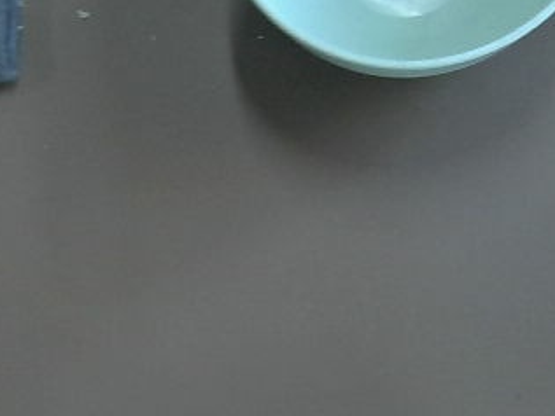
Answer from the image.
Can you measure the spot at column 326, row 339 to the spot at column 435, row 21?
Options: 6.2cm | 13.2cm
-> 13.2cm
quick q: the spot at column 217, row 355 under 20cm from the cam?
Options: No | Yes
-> No
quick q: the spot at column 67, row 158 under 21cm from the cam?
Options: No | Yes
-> No
